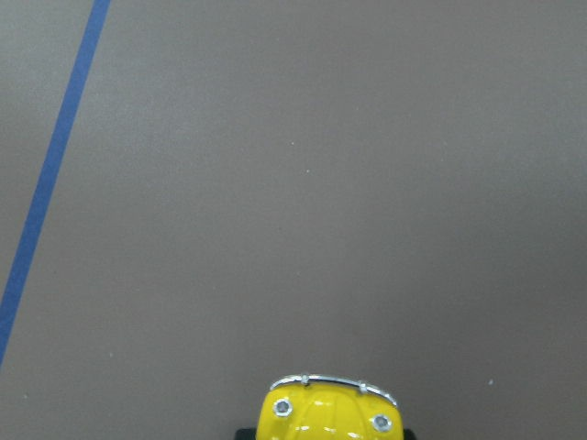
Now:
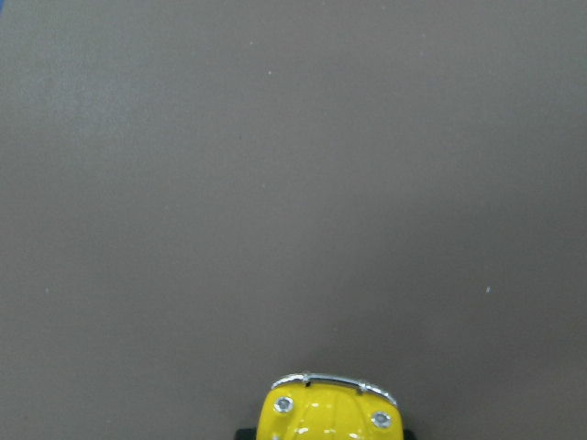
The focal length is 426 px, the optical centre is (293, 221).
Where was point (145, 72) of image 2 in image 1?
[200, 165]
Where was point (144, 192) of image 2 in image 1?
[195, 273]
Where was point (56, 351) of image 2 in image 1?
[115, 407]
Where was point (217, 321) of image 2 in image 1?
[253, 391]
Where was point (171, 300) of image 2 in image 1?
[214, 370]
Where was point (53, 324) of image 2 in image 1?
[114, 384]
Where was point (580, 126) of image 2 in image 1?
[583, 236]
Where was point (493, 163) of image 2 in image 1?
[502, 265]
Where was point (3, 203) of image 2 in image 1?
[75, 274]
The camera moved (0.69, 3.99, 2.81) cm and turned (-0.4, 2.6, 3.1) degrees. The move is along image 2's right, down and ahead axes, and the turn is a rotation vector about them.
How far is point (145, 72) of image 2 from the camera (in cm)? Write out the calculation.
In image 1: (200, 165)
Lens distortion: small
Without the rotation = (200, 165) rotated by (0.4, -2.6, -3.1) degrees = (176, 167)
Parallax in y = 167 − 72 = 95 px
Pixels from centre = 167 − 221 = -54 px
Depth = (focal length × move down − pixels from centre × move ahead) ÷ parallax = (426 × 3.99 − (-54) × 2.81) ÷ 95 = (1699.74 − (-151.74)) ÷ 95 = 1851.48 ÷ 95 = 19.5 cm
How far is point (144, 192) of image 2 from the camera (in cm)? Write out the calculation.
In image 1: (195, 273)
Lens distortion: small
Without the rotation = (195, 273) rotated by (0.4, -2.6, -3.1) degrees = (177, 276)
Parallax in y = 276 − 192 = 84 px
Pixels from centre = 276 − 221 = 55 px
Depth = (focal length × move down − pixels from centre × move ahead) ÷ parallax = (426 × 3.99 − 55 × 2.81) ÷ 84 = (1699.74 − 154.55) ÷ 84 = 1545.19 ÷ 84 = 18.4 cm
